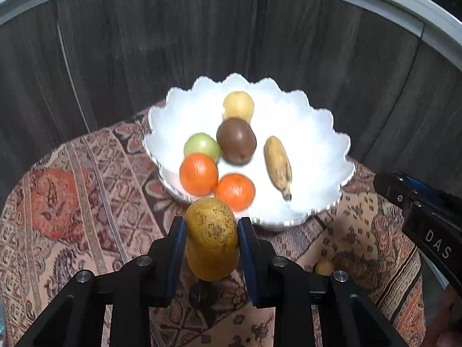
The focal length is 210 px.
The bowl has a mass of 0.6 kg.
Input: Distance of the small banana at <277, 165> from the lens in centimeters?
Output: 26.3 centimeters
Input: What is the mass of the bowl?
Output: 0.6 kg
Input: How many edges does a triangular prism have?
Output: Nine edges
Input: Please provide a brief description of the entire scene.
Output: A black gripper holds a rounded, yellowish fruit in front of a white bowl with a scalloped rim. The bowl contains several fruits, including a banana and two orange ones, and rests on a patterned cloth. A dark, wood-like surface is visible in the background.
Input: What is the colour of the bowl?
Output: White
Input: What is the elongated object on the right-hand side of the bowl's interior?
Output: A banana
